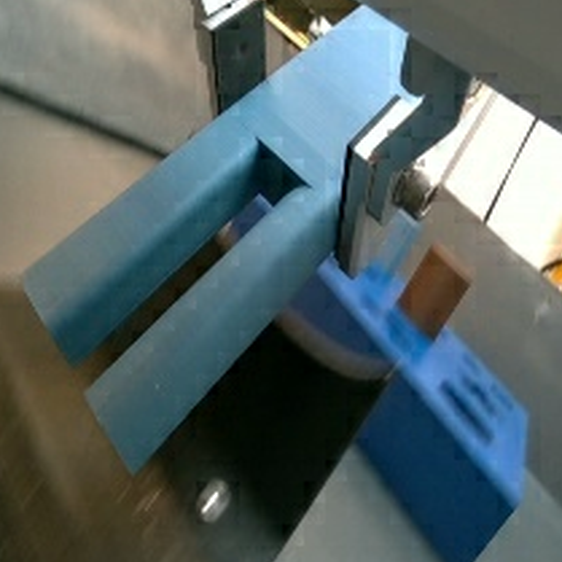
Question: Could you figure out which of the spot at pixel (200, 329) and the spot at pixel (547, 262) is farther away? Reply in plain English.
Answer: When the spot at pixel (200, 329) and the spot at pixel (547, 262) are compared by camera distance, the farther is the spot at pixel (547, 262).

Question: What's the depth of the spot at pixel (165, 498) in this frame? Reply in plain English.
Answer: The depth at the spot at pixel (165, 498) is 6 inches.

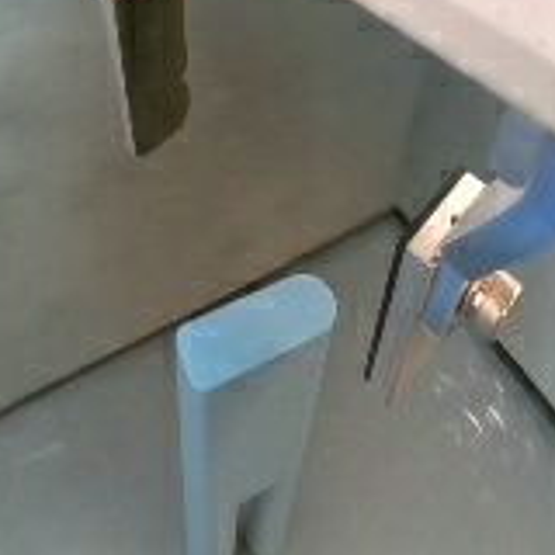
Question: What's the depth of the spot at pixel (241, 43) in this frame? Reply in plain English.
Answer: The depth at the spot at pixel (241, 43) is 14 inches.

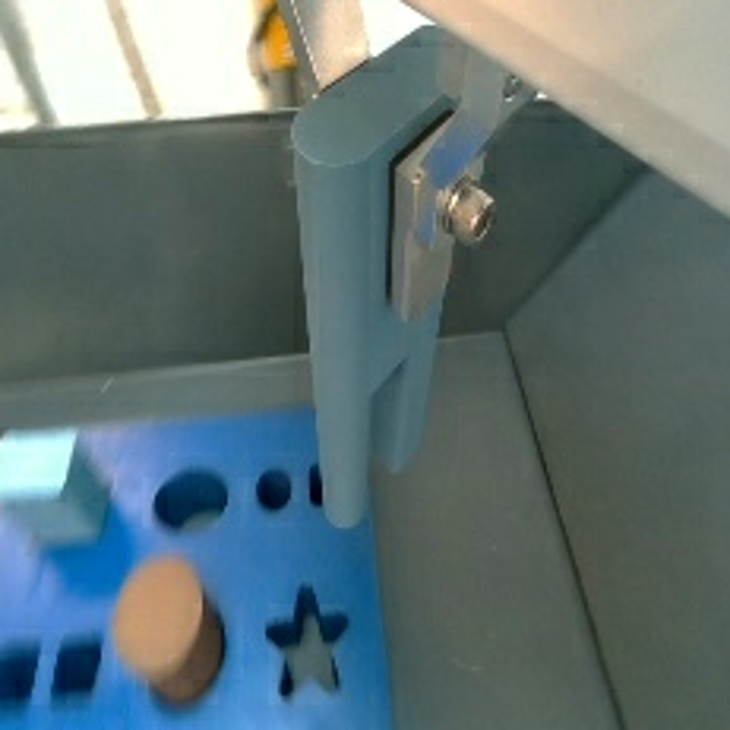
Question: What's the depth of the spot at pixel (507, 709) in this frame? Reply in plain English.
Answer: The depth at the spot at pixel (507, 709) is 12 inches.

